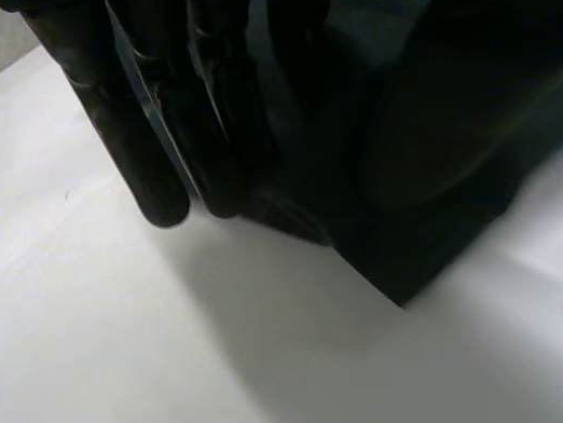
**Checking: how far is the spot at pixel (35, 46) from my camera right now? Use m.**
Maybe 0.656 m.

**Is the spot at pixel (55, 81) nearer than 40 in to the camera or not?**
yes

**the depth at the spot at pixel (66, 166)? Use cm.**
The spot at pixel (66, 166) sits about 28.8 cm away.

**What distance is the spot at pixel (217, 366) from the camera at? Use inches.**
Depth: 6.2 in.

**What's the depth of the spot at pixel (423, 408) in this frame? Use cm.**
Depth: 13.0 cm.

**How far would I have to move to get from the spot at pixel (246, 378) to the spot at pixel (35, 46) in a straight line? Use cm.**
Approximately 70.2 cm.

